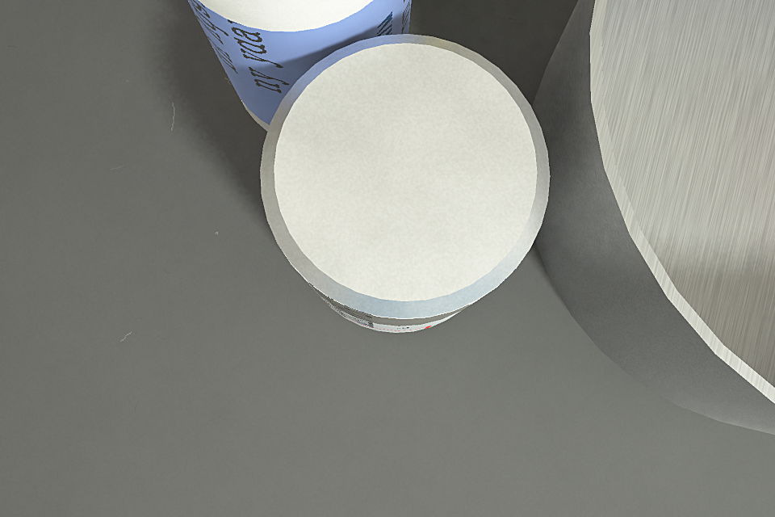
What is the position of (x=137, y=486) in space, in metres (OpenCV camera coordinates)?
(-0.091, 0.083, 0.313)

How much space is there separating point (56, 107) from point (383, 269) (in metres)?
0.182

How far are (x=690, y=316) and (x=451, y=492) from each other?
13.8 centimetres

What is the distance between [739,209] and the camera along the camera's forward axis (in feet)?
1.060

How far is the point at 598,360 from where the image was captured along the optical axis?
0.320 meters

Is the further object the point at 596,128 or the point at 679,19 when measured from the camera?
the point at 679,19

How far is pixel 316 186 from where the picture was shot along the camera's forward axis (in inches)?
8.46

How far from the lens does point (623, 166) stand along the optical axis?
0.325m

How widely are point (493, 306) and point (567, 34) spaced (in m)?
0.105

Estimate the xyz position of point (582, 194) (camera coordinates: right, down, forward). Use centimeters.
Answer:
(5.4, -1.8, 23.8)

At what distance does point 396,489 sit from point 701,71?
195mm

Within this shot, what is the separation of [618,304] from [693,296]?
0.267 feet

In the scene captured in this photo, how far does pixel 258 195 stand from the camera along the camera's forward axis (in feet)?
1.070

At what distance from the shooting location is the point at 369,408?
31.7 centimetres

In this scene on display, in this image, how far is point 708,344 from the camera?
20.6 centimetres

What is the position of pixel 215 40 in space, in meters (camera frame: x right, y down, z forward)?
(-0.049, -0.062, 0.244)

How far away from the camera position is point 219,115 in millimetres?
330

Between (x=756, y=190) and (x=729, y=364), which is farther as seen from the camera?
(x=756, y=190)

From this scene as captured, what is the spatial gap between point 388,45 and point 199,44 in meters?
0.138

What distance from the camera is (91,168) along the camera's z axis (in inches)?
12.87

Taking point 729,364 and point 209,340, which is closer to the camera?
point 729,364
